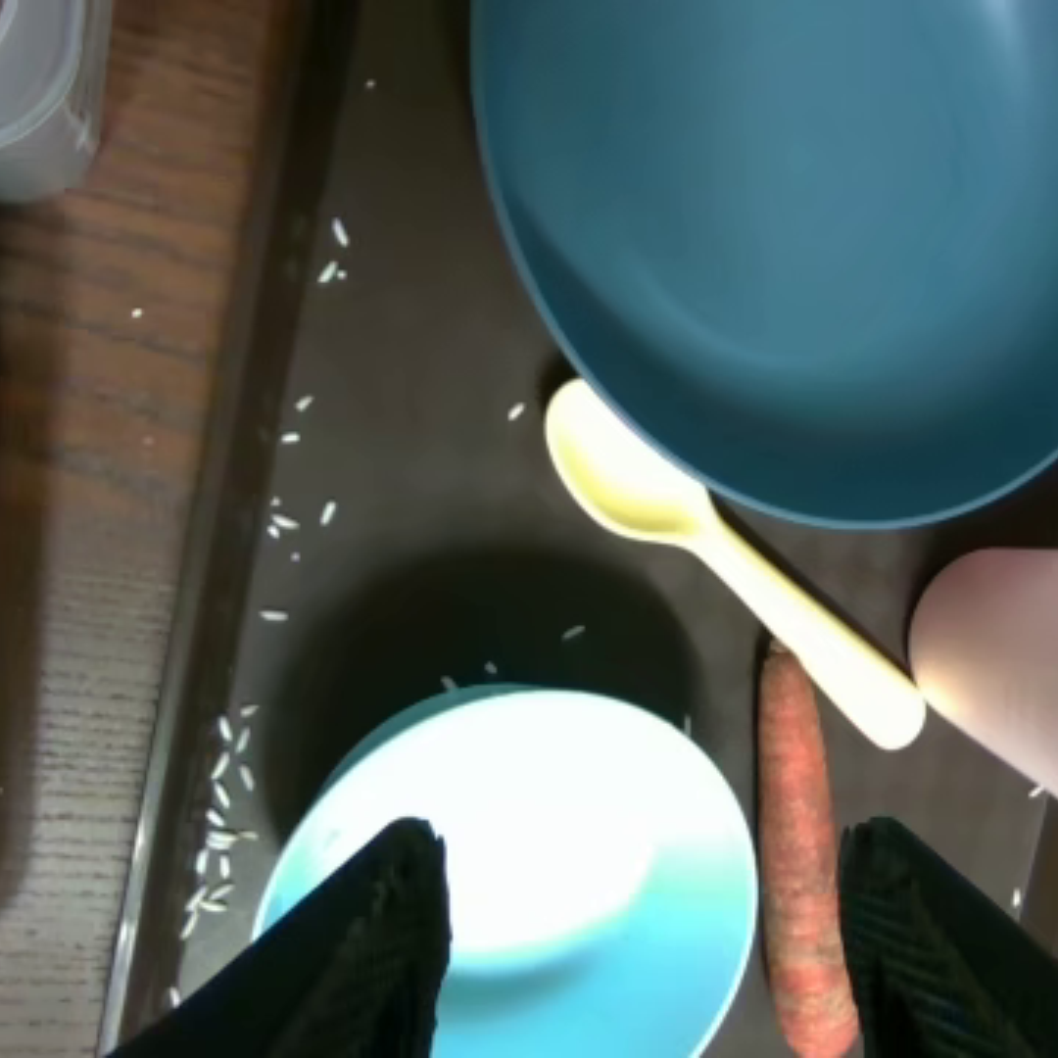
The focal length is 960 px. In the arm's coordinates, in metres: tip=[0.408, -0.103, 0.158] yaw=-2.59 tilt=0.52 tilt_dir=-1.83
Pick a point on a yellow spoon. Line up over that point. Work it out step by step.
Yellow spoon: at (650, 504)
Where the gripper would land: (389, 597)
Offset right in the picture ≈ 0.068 m
Offset up in the picture ≈ 0.023 m
Picture right, in the arm's axes = (cos(yaw), sin(yaw)) = (cos(-2.59), sin(-2.59)) = (-0.852, -0.524)
Picture up, in the arm's axes = (-sin(yaw), cos(yaw)) = (0.524, -0.852)
Move = offset right × picture right + offset up × picture up = 0.068 × (-0.852, -0.524) + 0.023 × (0.524, -0.852) = (-0.046, -0.055) m
New position = tip + move = (0.408, -0.103) + (-0.046, -0.055) = (0.362, -0.158) m
Distance to move = √((-0.046)² + (-0.055)²) = 0.072 m
Already lined up (within 0.02 m)? 0.072 ≥ 0.02, so no
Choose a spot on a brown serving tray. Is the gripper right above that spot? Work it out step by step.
Brown serving tray: at (430, 589)
Where the gripper would land: (389, 597)
Offset right in the picture ≈ 0.010 m
Offset up in the picture ≈ 0.001 m
Picture right, in the arm's axes = (cos(yaw), sin(yaw)) = (cos(-2.59), sin(-2.59)) = (-0.852, -0.524)
Picture up, in the arm's axes = (-sin(yaw), cos(yaw)) = (0.524, -0.852)
Move = offset right × picture right + offset up × picture up = 0.010 × (-0.852, -0.524) + 0.001 × (0.524, -0.852) = (-0.008, -0.006) m
New position = tip + move = (0.408, -0.103) + (-0.008, -0.006) = (0.400, -0.109) m
Distance to move = √((-0.008)² + (-0.006)²) = 0.010 m
Lined up (within 0.02 m)? 0.010 < 0.02, so yes
